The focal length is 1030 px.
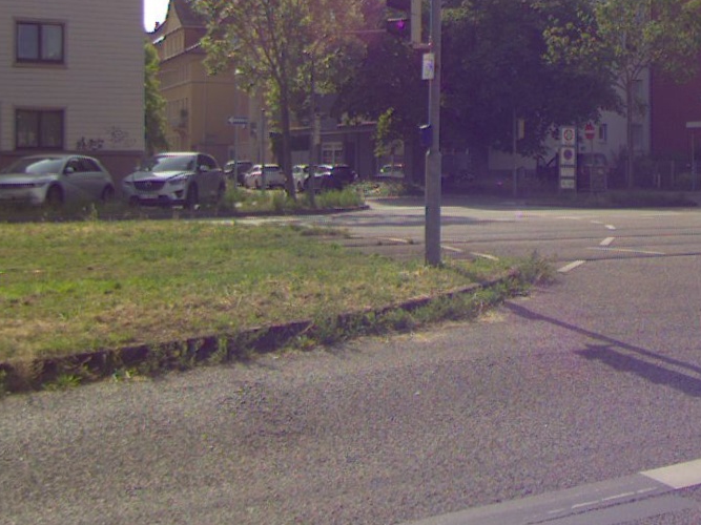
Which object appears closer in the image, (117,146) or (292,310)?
(292,310)

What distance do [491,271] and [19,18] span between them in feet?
116

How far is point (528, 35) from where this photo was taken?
1656 inches

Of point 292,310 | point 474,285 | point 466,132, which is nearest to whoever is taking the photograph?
point 292,310

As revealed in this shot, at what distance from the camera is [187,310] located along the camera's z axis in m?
7.81

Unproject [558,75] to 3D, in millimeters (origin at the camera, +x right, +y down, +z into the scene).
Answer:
(8522, -7344, 41352)

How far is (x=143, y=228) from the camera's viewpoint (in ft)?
52.5

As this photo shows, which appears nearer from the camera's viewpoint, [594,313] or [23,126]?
[594,313]

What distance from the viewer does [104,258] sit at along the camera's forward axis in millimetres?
11976

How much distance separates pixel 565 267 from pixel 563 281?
1014 mm

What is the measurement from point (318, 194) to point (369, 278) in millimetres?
21237

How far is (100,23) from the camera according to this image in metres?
38.1

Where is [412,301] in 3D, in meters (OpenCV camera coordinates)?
(0.51, 0.30, 8.46)

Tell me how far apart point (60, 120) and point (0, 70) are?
2536mm

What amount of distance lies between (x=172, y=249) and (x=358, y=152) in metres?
45.8

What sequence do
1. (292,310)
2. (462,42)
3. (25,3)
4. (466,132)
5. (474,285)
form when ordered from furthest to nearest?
(466,132)
(462,42)
(25,3)
(474,285)
(292,310)

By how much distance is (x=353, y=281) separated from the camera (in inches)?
357

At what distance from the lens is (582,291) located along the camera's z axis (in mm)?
9388

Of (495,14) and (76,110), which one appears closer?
(76,110)

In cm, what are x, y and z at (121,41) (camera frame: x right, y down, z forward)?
(-828, -778, 3842)

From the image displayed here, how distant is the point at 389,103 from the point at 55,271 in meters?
34.5

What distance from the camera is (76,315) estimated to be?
25.0ft

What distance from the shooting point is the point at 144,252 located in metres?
12.9
